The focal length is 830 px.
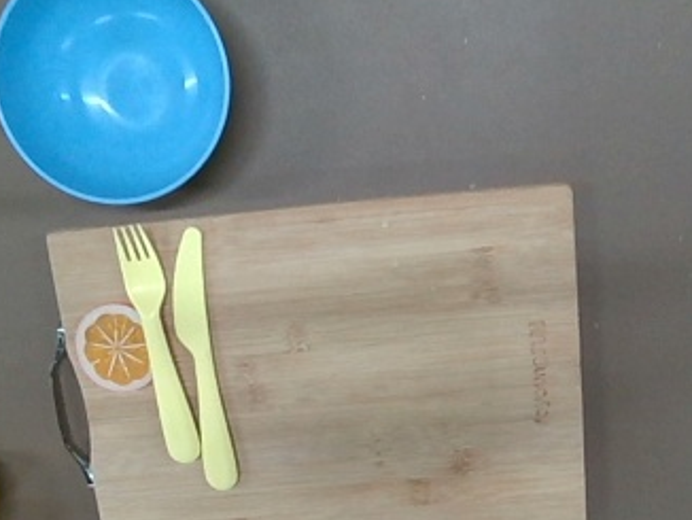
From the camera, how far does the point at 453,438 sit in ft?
1.73

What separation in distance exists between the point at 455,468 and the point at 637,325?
5.93 inches

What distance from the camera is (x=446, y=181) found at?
0.52m

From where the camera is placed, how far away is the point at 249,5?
20.16 inches

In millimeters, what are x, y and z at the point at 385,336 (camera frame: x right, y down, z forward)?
(25, 49, 521)

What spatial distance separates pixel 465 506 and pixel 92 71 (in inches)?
14.22

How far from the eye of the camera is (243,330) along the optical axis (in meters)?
0.53

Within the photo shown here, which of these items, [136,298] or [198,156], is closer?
[198,156]

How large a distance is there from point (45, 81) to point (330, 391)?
25.3 centimetres

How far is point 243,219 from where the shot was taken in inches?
20.43

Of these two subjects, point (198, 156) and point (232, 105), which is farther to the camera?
point (232, 105)

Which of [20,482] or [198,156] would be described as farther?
[20,482]

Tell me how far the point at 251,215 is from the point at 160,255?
0.06 metres

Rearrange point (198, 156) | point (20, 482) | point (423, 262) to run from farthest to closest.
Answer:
point (20, 482) → point (423, 262) → point (198, 156)

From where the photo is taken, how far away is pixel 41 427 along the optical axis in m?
0.56

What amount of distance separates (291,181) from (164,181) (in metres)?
0.08

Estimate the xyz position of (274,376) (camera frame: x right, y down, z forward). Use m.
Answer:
(-0.046, 0.076, 0.532)

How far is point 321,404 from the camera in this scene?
1.746 feet

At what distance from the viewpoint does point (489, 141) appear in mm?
512

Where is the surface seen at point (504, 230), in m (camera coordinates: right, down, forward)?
(0.098, -0.018, 0.506)

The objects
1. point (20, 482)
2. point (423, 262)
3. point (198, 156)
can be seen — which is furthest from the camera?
point (20, 482)

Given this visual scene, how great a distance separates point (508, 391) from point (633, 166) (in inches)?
6.34

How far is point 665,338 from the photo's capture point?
52.1 cm
